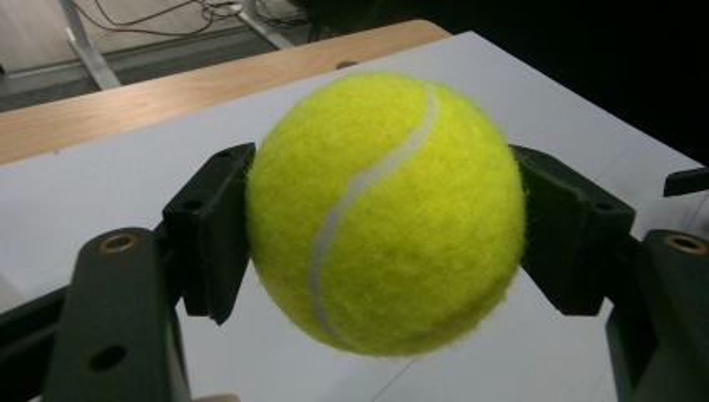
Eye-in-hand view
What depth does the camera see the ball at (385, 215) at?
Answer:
I'd estimate 0.072 metres.
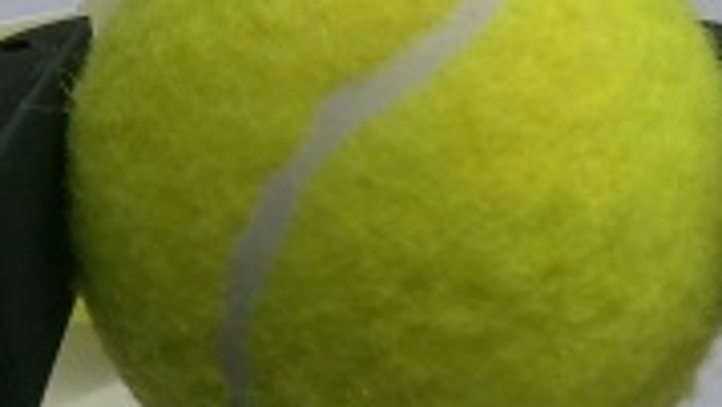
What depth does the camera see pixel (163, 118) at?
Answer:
I'd estimate 0.079 metres.
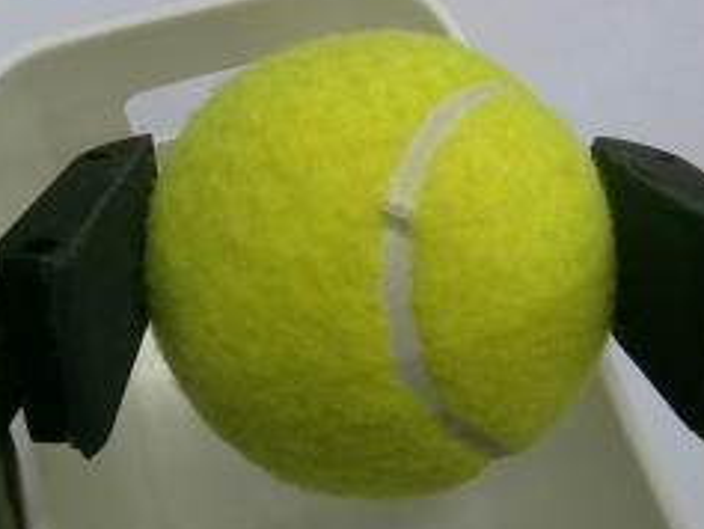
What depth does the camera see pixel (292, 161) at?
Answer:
I'd estimate 0.079 metres.
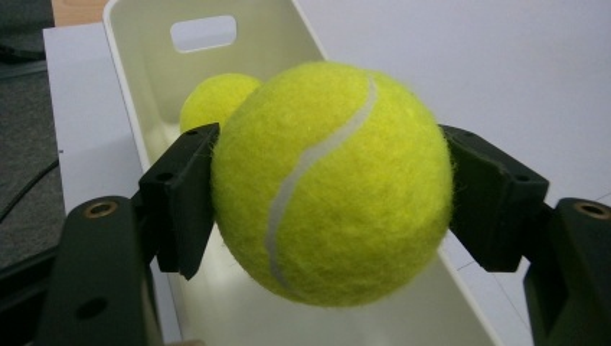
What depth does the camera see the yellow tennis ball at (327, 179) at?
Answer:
I'd estimate 0.072 metres.
